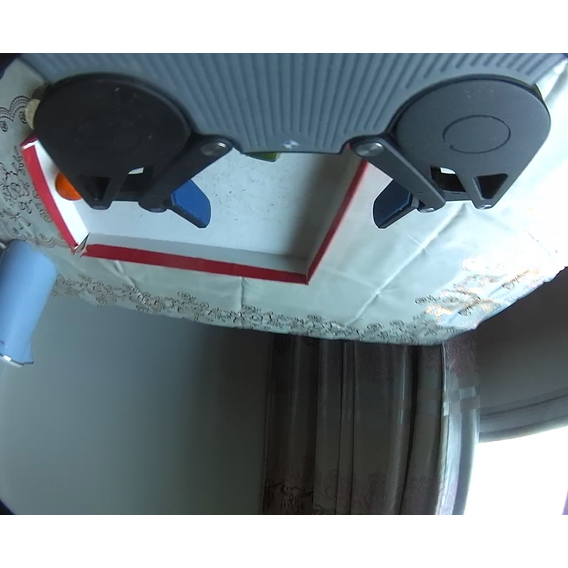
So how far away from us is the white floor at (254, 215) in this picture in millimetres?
261 mm.

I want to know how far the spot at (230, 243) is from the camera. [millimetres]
301 mm.

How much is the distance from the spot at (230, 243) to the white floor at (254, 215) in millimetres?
57 mm.

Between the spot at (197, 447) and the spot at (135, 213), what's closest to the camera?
The spot at (135, 213).

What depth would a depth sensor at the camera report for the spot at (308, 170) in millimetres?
206 mm.

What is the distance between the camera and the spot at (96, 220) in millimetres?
264 mm.

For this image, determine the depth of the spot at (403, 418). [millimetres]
593 mm.

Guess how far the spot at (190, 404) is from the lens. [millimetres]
1000 mm.

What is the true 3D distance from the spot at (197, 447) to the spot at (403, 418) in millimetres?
853 mm.

